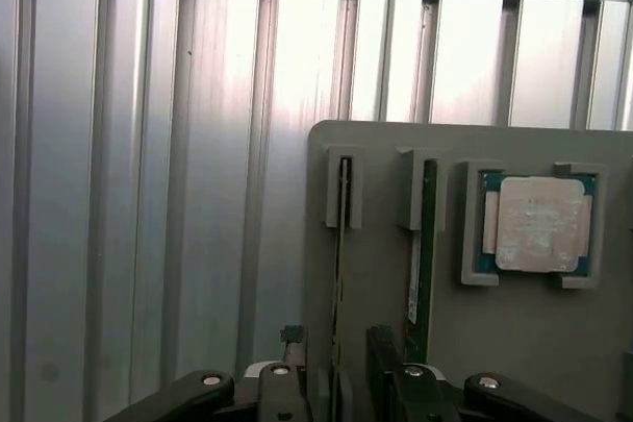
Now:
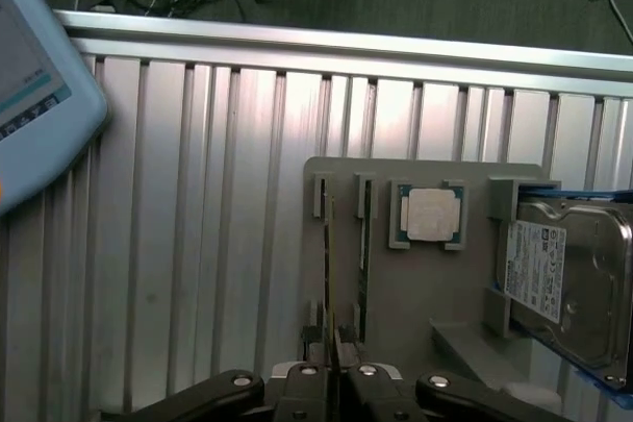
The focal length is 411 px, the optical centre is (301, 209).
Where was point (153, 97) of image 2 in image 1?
[47, 23]
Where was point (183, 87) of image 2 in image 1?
[98, 5]
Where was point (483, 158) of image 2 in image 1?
[624, 129]
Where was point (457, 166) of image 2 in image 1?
[585, 137]
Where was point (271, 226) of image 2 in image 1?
[253, 247]
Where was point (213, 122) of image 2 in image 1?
[152, 67]
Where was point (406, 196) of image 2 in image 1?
[495, 190]
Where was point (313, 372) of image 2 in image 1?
on the gripper
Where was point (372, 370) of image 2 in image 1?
on the gripper
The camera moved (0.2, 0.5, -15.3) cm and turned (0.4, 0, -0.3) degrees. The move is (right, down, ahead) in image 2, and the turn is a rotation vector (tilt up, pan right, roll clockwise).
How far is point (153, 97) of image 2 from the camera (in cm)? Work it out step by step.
In image 1: (47, 23)
Lens distortion: small
Without the rotation = (47, 23) rotated by (-0.4, 0, 0.3) degrees = (49, 25)
Parallax in x = 49 − 153 = -104 px
Pixels from centre = 49 − 301 = -252 px
Depth = (focal length × move right − pixels from centre × move ahead) ÷ parallax = (411 × 0.2 − (-252) × (-15.3)) ÷ (-104) = (82.2 − 3855.6) ÷ (-104) = -3773.4 ÷ (-104) = 36.3 cm
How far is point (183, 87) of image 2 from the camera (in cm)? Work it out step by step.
In image 1: (98, 5)
Lens distortion: small
Without the rotation = (98, 5) rotated by (-0.4, 0, 0.3) degrees = (100, 8)
Parallax in x = 100 − 183 = -83 px
Pixels from centre = 100 − 301 = -201 px
Depth = (focal length × move right − pixels from centre × move ahead) ÷ parallax = (411 × 0.2 − (-201) × (-15.3)) ÷ (-83) = (82.2 − 3075.3) ÷ (-83) = -2993.1 ÷ (-83) = 36.1 cm
